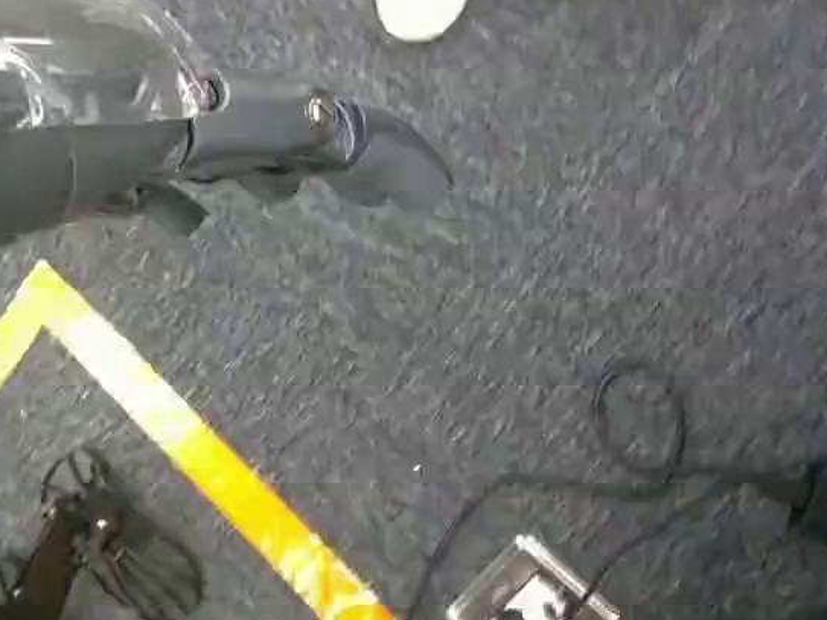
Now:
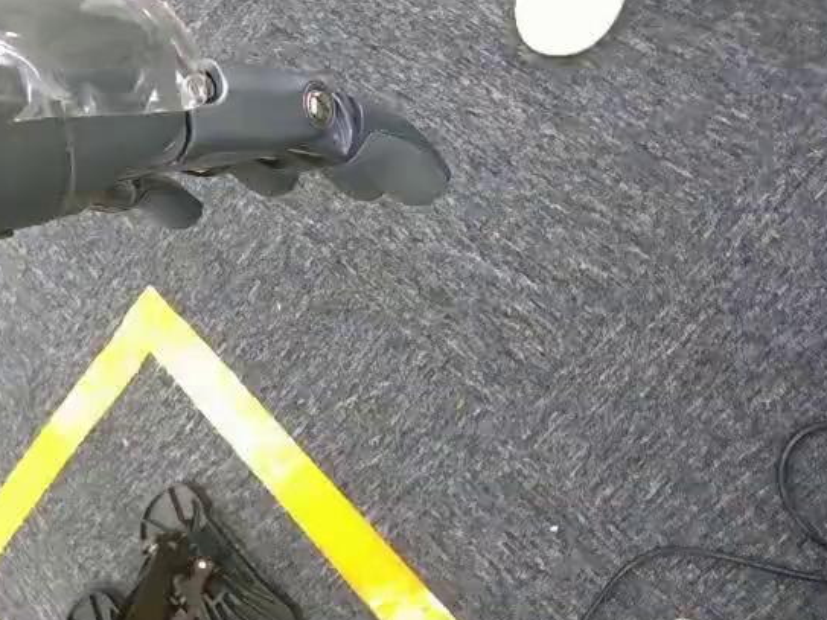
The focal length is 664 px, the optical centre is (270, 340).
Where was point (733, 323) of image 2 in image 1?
[560, 281]
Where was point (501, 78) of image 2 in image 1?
[365, 60]
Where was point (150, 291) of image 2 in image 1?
[42, 265]
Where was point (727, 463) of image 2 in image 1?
[554, 402]
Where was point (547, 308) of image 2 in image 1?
[408, 271]
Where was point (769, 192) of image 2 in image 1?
[587, 167]
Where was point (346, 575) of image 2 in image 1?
[237, 523]
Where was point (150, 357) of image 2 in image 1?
[43, 329]
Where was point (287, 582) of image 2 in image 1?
[183, 534]
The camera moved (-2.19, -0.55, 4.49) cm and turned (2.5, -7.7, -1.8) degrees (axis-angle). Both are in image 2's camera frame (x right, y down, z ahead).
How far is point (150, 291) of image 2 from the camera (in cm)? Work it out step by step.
In image 1: (42, 265)
Lens distortion: small
Corrected for the turn = (42, 265) rotated by (-2.5, 7.7, 1.8) degrees = (141, 291)
Shift in x = 141 − 150 = -9 px, too small to triangulate
Depth by eye ≈ 77.7 cm
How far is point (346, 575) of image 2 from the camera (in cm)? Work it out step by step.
In image 1: (237, 523)
Lens distortion: small
Corrected for the turn = (237, 523) rotated by (-2.5, 7.7, 1.8) degrees = (320, 555)
Shift in x = 320 − 346 = -26 px
Pixels from centre = 320 − 270 = 50 px
Depth = (focal length × move right − pixels from centre × move ahead) / shift = (664 × (-2.19) − 50 × 4.49) / (-26) = (-1454.16 − 224.5) / (-26) = -1678.66 / (-26) = 64.6 cm
